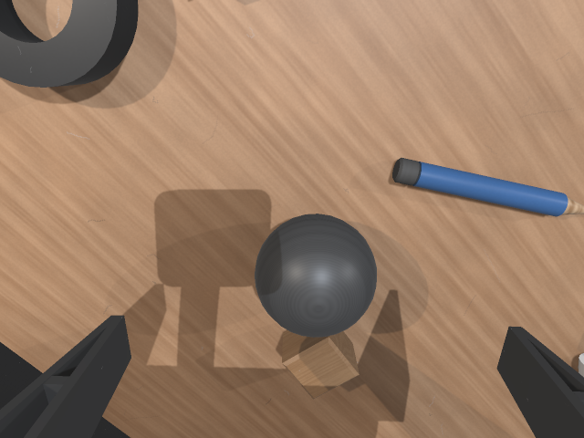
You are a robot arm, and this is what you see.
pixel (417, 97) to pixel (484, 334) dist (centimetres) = 12.0
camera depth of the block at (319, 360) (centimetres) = 17.3
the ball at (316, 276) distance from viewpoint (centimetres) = 13.5
